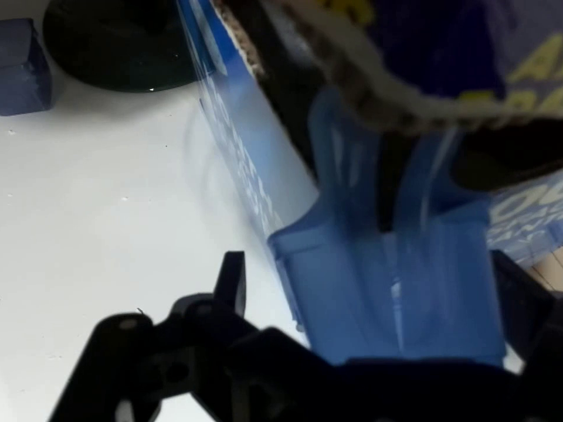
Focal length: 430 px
- the surface at (139, 186) distance to camera (cm): 40.4
- the surface at (45, 181) depth value (cm): 40.6
- d(the surface at (108, 79), the surface at (45, 181)) (cm): 12.7
